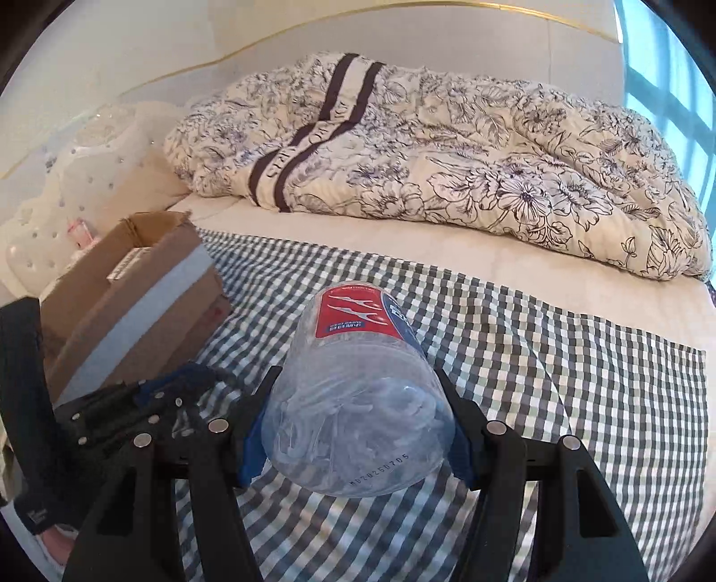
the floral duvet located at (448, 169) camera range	15.5 in.
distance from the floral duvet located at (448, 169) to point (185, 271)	15.9 in.
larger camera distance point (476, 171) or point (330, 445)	Point (476, 171).
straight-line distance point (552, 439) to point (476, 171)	15.2 in.
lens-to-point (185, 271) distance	10.2 in.
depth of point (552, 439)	6.7 in.
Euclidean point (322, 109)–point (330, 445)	32.3 in.
